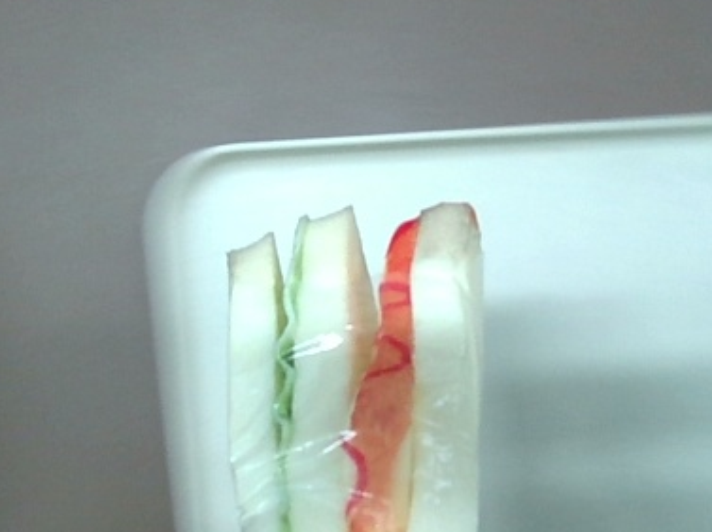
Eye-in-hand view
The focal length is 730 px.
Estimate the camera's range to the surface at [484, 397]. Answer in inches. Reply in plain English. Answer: Seen from the camera, the surface at [484, 397] lies at a depth of 11.9 inches.
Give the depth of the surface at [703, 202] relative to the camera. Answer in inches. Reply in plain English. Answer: From the lens, the surface at [703, 202] is about 11.6 inches away.
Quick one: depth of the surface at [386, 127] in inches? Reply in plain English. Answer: The camera is separated from the surface at [386, 127] by 12.2 inches.
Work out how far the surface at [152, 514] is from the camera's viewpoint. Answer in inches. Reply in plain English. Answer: Seen from the camera, the surface at [152, 514] lies at a depth of 12.7 inches.
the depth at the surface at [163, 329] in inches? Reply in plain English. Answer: The surface at [163, 329] is at a depth of 12.6 inches.
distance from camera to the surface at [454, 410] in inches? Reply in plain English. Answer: The camera sees the surface at [454, 410] at a depth of 4.4 inches.
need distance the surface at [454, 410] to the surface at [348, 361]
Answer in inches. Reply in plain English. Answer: From the surface at [454, 410] to the surface at [348, 361] it is 0.7 inches.
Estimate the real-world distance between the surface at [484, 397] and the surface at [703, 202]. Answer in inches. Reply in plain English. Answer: distance from the surface at [484, 397] to the surface at [703, 202] is roughly 4.8 inches
